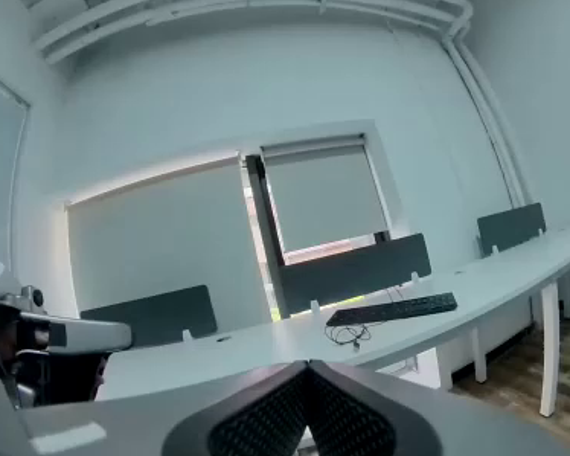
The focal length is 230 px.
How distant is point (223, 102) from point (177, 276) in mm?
1039

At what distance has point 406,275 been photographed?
1.050m

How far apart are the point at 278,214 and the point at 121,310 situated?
39.02 inches

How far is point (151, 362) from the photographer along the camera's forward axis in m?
0.753

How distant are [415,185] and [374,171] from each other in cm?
29.2

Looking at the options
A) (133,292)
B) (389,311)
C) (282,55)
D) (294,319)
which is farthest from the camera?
(282,55)

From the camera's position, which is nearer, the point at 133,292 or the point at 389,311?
the point at 389,311

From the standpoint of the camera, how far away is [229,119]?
1.301 metres

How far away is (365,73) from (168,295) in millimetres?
1816

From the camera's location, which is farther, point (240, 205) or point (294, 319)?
point (240, 205)

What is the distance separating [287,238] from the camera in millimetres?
1346

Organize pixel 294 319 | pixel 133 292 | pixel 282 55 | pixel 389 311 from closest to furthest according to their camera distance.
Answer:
pixel 389 311 → pixel 294 319 → pixel 133 292 → pixel 282 55

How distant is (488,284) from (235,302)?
1.170 m

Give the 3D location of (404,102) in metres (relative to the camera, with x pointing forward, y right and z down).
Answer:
(1.374, 0.798, -0.891)

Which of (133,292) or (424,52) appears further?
(424,52)

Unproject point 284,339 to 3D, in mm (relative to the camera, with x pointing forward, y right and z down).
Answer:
(733, -10, 378)

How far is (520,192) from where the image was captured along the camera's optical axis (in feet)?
4.059

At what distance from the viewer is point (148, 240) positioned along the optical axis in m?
1.239

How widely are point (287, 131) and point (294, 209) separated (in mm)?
459

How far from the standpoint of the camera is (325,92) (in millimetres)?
1357

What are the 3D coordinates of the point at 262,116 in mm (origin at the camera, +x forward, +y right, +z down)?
(1307, -140, -652)

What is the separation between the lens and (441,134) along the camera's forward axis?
1343mm

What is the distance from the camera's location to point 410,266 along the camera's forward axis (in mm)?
1058
